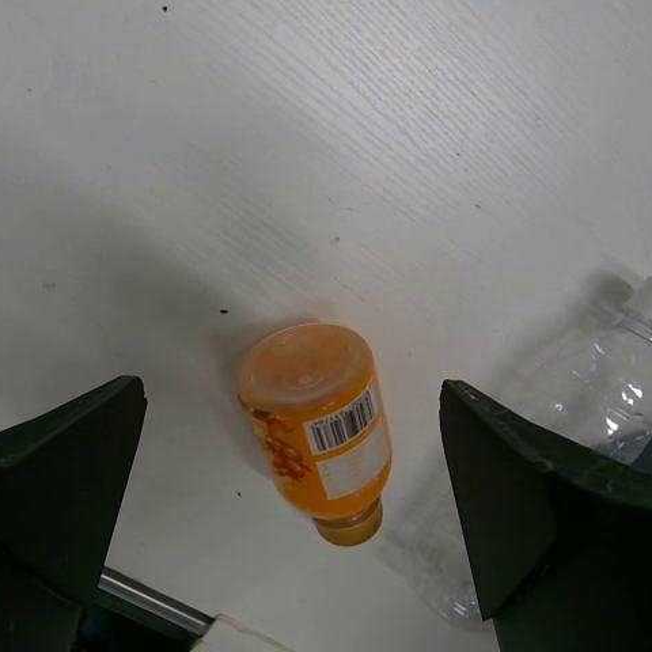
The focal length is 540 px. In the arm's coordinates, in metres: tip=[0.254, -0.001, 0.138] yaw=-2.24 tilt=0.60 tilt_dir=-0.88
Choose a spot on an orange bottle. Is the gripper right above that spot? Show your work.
Orange bottle: at (310, 397)
Going straight down, the gripper lands at: (262, 288)
Gap right in the picture ≈ 0.015 m
Gap up in the picture ≈ -0.030 m
Picture right, in the arm's axes = (cos(yaw), sin(yaw)) = (cos(-2.24), sin(-2.24)) = (-0.620, -0.784)
Picture up, in the arm's axes = (-sin(yaw), cos(yaw)) = (0.784, -0.620)
Move = gap right × picture right + gap up × picture up = 0.015 × (-0.620, -0.784) + (-0.030) × (0.784, -0.620) = (-0.033, 0.007) m
New position = tip + move = (0.254, -0.001) + (-0.033, 0.007) = (0.221, 0.006) m
Distance to move = √((-0.033)² + 0.007²) = 0.034 m
Lined up (within 0.02 m)? 0.034 ≥ 0.02, so no
